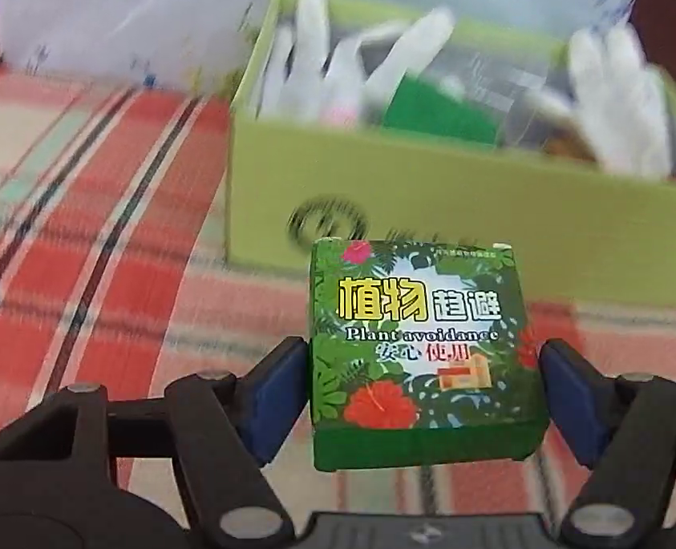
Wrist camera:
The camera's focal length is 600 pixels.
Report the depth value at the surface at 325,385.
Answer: about 13.6 cm
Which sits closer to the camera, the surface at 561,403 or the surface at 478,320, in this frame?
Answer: the surface at 561,403
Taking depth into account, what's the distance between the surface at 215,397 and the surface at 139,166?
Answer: about 26.8 cm
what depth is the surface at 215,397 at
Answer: about 9.9 cm
